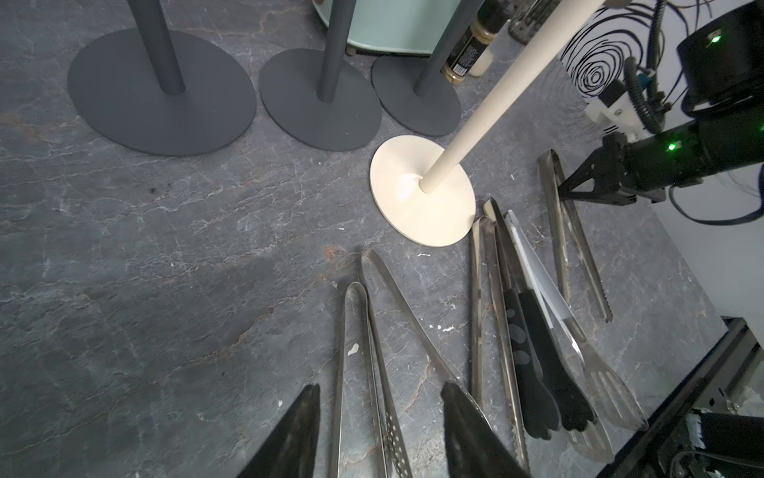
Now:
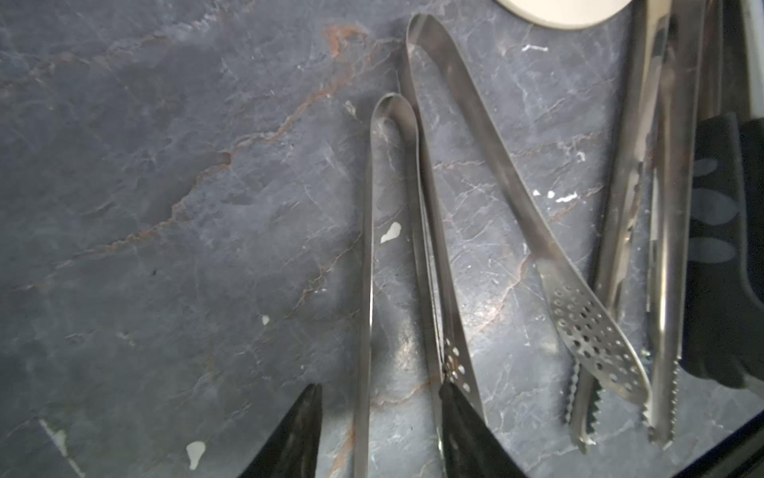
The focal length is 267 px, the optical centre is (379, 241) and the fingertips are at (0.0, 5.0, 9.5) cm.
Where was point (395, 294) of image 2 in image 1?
[355, 386]
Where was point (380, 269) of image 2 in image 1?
[347, 371]
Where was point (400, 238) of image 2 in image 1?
[358, 352]
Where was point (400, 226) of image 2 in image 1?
[358, 345]
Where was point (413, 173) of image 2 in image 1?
[365, 317]
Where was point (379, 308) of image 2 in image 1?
[345, 396]
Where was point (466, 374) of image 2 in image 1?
[399, 440]
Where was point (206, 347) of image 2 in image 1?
[244, 421]
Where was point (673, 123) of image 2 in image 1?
[494, 289]
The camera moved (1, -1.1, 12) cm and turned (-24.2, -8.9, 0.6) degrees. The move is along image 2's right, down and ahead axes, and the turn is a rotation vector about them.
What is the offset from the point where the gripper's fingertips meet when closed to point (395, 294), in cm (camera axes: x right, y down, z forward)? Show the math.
Same point in image 1: (355, 386)
Lens distortion: small, but non-square pixels can throw off triangulation
Depth by eye ≈ 12.3 cm
Right of the camera ≈ 0.7 cm
Down from the camera ≈ 2.2 cm
Offset = (right, down, depth) − fingertips = (0.7, 2.2, 12.3) − (0.0, 5.0, 9.5) = (0.7, -2.8, 2.8) cm
Would the fingertips close on that exact spot? no
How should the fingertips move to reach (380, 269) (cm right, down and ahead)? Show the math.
Same point in image 1: (347, 371)
Lens distortion: small, but non-square pixels can throw off triangulation
Depth by eye ≈ 12.2 cm
Right of the camera = (x − centre x) × depth / focal length = (380 − 379) × 12.2 / 267 = 0.0 cm
Down from the camera = (y − centre y) × depth / focal length = (269 − 241) × 12.2 / 267 = 1.3 cm
Offset = (right, down, depth) − fingertips = (0.0, 1.3, 12.2) − (0.0, 5.0, 9.5) = (0.0, -3.7, 2.7) cm
Would the fingertips close on that exact spot? no
